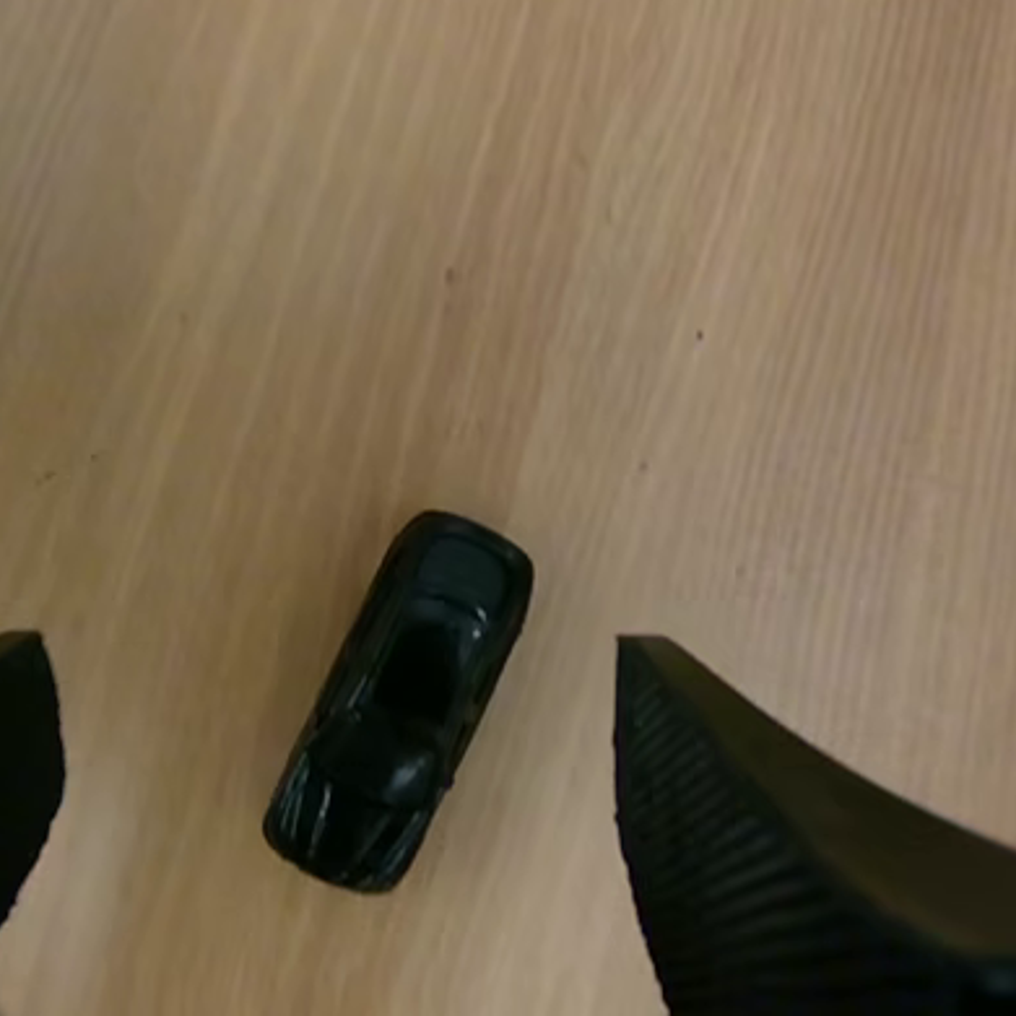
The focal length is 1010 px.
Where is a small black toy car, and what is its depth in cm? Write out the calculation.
Pixel: (424, 653)
Edges: (319, 877), (485, 527)
Apparent size = √((485 − 319)² + (877 − 527)²) = 387 px
True size ≈ 6.6 cm
Distance from the camera = focal length × true size / apparent size = 1010 × 6.6 / 387 = 17.2 cm
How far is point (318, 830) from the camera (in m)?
0.173
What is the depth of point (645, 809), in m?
0.104
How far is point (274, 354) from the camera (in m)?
0.199
